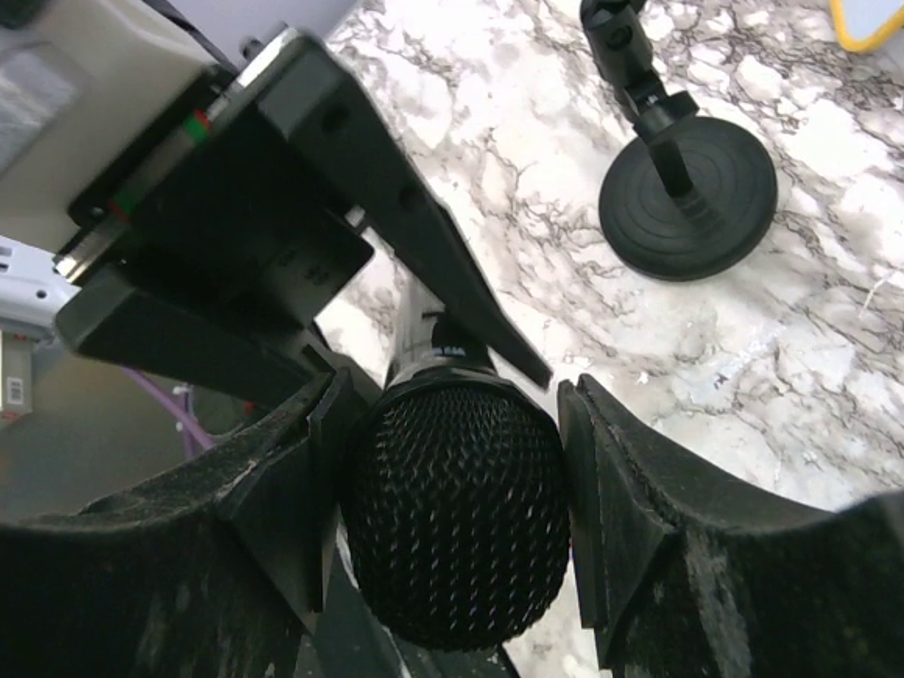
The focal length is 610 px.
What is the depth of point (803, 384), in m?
0.342
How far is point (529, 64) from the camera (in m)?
0.498
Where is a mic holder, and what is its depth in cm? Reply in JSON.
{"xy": [688, 195], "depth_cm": 38.4}
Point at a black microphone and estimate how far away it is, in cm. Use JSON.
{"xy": [452, 482], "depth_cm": 11.2}
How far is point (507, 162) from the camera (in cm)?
48.0
